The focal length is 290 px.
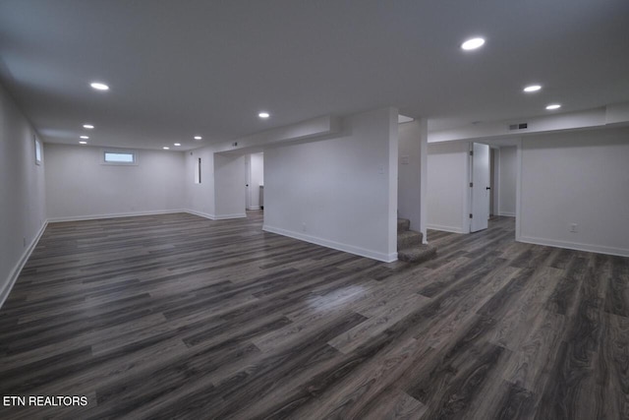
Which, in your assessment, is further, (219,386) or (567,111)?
(567,111)

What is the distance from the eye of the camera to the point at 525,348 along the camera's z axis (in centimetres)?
220

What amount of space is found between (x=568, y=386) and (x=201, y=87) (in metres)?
4.16

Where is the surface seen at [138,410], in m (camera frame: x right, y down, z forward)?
(-0.97, 1.10, 1.61)

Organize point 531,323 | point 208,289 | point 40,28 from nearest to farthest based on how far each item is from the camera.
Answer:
point 40,28 < point 531,323 < point 208,289

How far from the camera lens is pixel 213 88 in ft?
11.3

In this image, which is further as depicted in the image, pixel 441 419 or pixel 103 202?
pixel 103 202

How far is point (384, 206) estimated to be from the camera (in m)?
4.48

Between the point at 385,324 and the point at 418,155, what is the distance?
11.3 ft

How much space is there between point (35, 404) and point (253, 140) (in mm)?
5857

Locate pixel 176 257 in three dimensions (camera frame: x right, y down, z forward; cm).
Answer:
(-229, 78, 484)

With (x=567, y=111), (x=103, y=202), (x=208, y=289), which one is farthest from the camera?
(x=103, y=202)

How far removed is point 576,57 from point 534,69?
32 cm

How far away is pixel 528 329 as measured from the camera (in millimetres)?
2486

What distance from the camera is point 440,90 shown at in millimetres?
3564

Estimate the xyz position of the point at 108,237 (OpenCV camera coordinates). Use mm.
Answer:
(-4519, 604, 6406)

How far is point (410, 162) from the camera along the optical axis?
528cm

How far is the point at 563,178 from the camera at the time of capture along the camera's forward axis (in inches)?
206

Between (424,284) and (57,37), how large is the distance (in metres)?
4.16

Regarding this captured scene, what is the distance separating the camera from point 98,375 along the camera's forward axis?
1911 mm

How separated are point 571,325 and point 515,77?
8.09 ft

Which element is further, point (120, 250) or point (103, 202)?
point (103, 202)

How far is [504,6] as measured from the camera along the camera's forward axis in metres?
1.84
